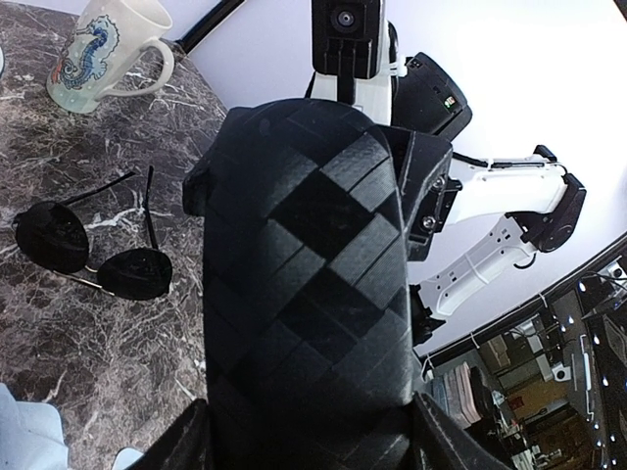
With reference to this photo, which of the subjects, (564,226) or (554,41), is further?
(554,41)

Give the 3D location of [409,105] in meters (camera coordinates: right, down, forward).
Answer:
(0.076, -0.096, 0.225)

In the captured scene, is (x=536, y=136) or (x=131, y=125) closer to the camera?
(x=131, y=125)

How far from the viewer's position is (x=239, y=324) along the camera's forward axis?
0.079m

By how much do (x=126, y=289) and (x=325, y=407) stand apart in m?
0.232

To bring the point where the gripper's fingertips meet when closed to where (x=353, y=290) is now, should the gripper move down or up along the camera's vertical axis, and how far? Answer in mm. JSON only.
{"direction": "up", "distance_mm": 41}

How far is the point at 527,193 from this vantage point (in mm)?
320

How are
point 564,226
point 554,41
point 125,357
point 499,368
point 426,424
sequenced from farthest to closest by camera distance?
1. point 499,368
2. point 554,41
3. point 564,226
4. point 125,357
5. point 426,424

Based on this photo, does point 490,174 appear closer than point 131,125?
Yes

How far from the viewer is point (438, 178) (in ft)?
0.482

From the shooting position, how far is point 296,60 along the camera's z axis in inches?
27.01

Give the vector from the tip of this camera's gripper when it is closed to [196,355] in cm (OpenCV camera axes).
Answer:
(-10.3, 5.6, 19.3)

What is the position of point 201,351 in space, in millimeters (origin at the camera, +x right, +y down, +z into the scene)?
(-98, 108, 293)

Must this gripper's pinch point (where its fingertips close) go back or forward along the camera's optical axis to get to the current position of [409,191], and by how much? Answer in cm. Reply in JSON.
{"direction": "forward", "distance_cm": 3.3}

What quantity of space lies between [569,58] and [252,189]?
820mm

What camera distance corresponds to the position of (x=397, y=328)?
0.263 ft

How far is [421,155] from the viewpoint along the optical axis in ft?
0.472

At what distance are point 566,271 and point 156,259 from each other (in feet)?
2.783

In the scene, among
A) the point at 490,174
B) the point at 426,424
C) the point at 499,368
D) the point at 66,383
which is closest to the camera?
the point at 426,424

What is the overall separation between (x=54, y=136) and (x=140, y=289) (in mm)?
183

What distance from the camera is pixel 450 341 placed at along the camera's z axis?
77.3cm

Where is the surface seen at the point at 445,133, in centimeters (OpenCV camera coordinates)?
(11.1, -8.2, 24.4)

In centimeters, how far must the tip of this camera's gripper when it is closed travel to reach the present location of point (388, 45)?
17.4

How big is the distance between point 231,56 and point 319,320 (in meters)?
0.808

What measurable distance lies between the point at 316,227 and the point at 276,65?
0.732 meters

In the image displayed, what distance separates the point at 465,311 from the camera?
742 mm

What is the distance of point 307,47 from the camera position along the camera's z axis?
671 millimetres
